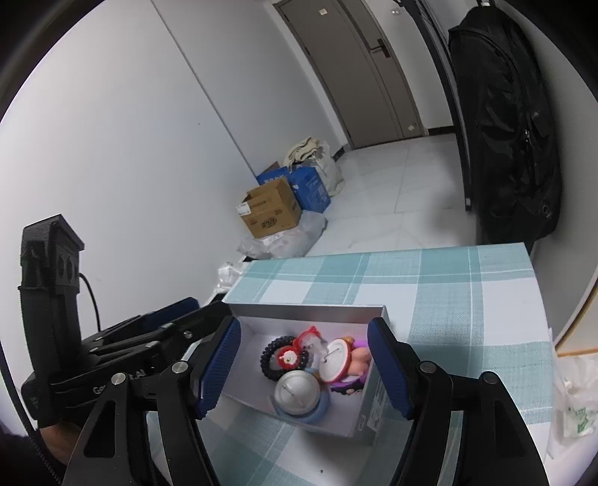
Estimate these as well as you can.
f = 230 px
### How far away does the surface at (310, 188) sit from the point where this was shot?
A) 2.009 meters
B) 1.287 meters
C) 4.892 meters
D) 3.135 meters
B

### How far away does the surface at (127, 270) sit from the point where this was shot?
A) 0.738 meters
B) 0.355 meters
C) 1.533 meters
A

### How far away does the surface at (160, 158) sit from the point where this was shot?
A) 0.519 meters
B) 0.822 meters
B

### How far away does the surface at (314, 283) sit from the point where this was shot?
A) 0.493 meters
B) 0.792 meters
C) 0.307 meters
C

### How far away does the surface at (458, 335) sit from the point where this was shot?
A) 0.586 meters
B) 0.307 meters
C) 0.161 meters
C

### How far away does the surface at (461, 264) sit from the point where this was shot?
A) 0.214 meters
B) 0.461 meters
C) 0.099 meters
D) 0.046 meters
A

